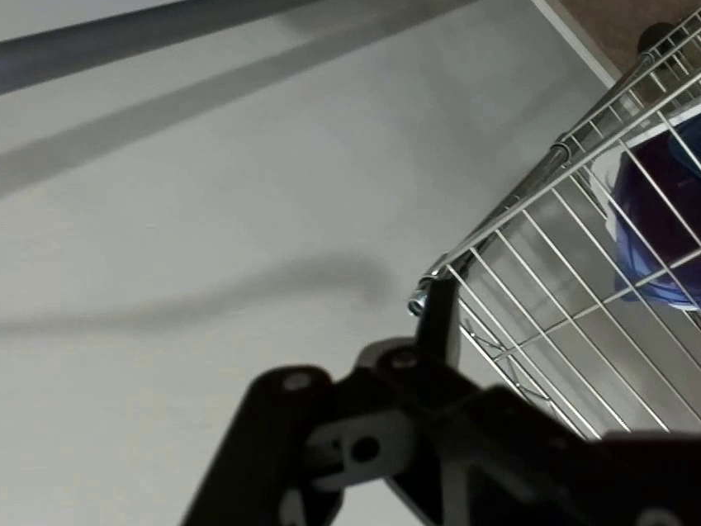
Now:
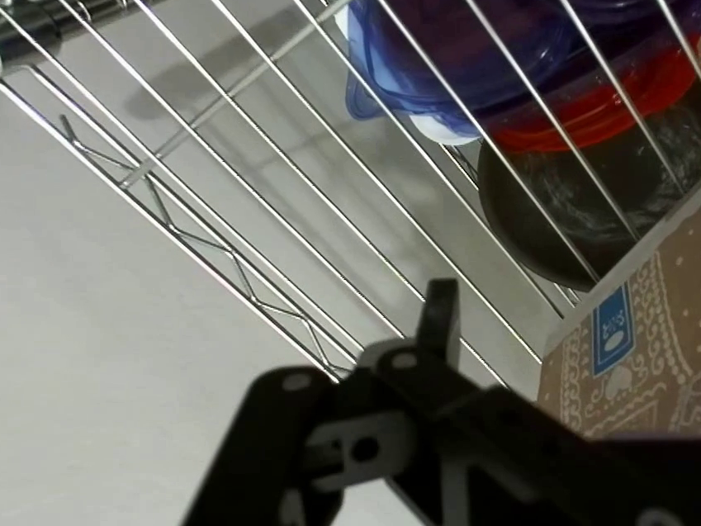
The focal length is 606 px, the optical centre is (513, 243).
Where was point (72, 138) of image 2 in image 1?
[470, 331]
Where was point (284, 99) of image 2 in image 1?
[546, 256]
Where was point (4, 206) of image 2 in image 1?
hidden
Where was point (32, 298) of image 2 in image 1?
hidden
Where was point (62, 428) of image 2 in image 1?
hidden
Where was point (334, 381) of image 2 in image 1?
on the gripper
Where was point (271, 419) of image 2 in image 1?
on the gripper
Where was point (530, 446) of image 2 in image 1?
on the gripper
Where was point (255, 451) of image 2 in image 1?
on the gripper
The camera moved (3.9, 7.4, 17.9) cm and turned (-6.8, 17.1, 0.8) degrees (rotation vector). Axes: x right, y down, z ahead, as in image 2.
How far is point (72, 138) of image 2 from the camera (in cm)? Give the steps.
Match in image 1: (470, 331)
Lens distortion: small
With the camera's turn undone = (470, 331) rotated by (6.8, -17.1, -0.8) degrees = (281, 263)
Parallax in x = 281 - 72 = 209 px
Pixels from centre = 281 - 513 = -232 px
Depth = (focal length * move right - pixels from centre * move ahead) / parallax = (606 * 3.9 - (-232) * 17.9) / 209 = (2363.4 - (-4152.8)) / 209 = 6516.2 / 209 = 31.2 cm
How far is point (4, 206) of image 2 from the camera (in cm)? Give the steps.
Match in image 1: hidden, so can't triangulate
Depth by eye ~ 39.4 cm
